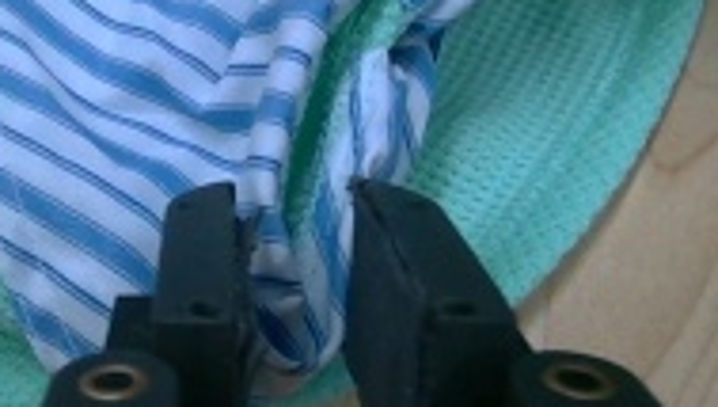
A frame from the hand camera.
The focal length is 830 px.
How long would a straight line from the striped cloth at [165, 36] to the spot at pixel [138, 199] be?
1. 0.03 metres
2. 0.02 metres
1.
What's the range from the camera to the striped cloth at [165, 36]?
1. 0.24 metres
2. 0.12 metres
2.
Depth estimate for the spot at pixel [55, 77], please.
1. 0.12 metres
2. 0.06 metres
1.
